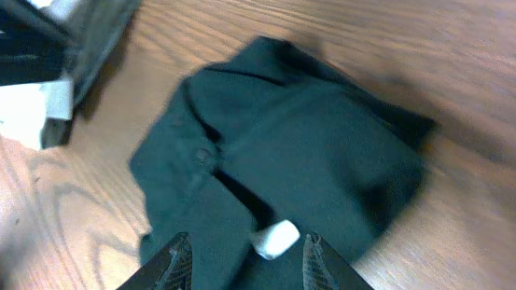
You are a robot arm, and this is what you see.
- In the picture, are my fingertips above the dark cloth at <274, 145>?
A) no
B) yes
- A)
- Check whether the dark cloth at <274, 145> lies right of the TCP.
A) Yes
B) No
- A)
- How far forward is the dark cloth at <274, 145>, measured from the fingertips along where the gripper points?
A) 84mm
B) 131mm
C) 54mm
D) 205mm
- A)
